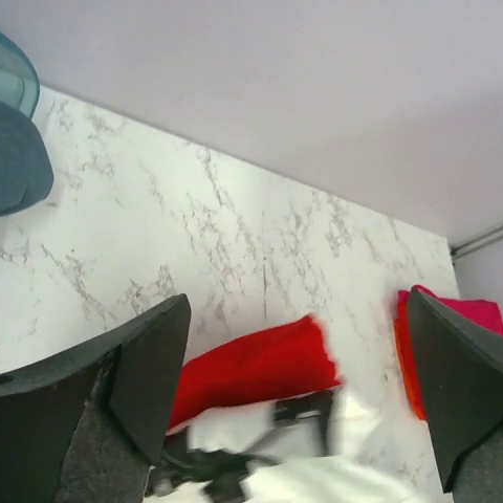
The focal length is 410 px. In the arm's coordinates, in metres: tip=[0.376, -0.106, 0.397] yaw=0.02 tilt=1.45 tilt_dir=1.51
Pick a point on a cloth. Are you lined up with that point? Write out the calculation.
Cloth: at (5, 167)
Where the gripper would land, going straight down: (87, 428)
Offset right in the picture ≈ -0.139 m
Offset up in the picture ≈ 0.191 m
Picture right, in the arm's axes = (cos(yaw), sin(yaw)) = (cos(0.02), sin(0.02)) = (1.000, 0.020)
Picture up, in the arm's axes = (-sin(yaw), cos(yaw)) = (-0.020, 1.000)
Move = offset right × picture right + offset up × picture up = -0.139 × (1.000, 0.020) + 0.191 × (-0.020, 1.000) = (-0.143, 0.188) m
New position = tip + move = (0.376, -0.106) + (-0.143, 0.188) = (0.233, 0.082) m
Length of the move = √((-0.143)² + 0.188²) = 0.236 m
Lined up (within 0.02 m)? 0.236 ≥ 0.02, so no
